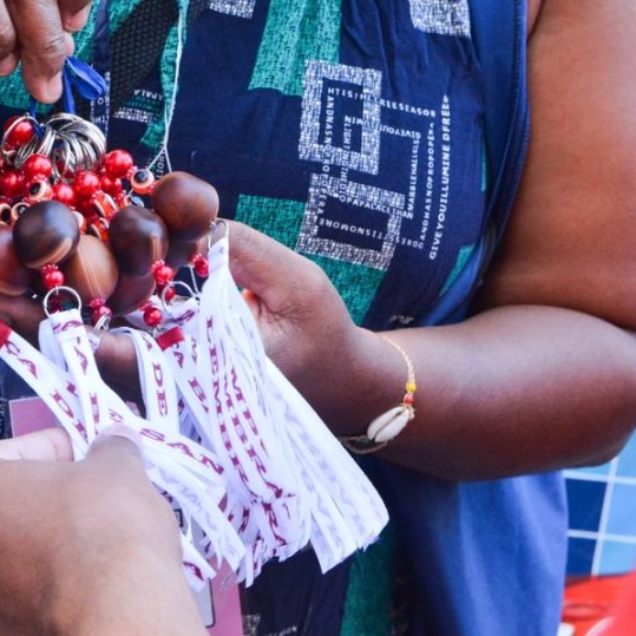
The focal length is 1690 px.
camera to the beaded bracelet longer than camera to the brown wooden bead @ (137, 240)? Answer yes or no.
Yes
How far is the brown wooden bead @ (137, 240) from the beaded bracelet @ (389, 417)? Round it. Say it as you would aloud.
Eighteen centimetres
Is distance camera to the bunch of keychains smaller than 100 centimetres? Answer yes or no.
Yes
Which is closer to the camera if you compare the spot at pixel (361, 178) and the spot at pixel (31, 549)?
The spot at pixel (31, 549)
Let me know the depth of the spot at pixel (335, 407). Round it. Say it as you would aloud.
Seventy centimetres
What is the distance between the camera and the spot at pixel (96, 172)? Round it. Say it as you would aloud.
Sixty-two centimetres
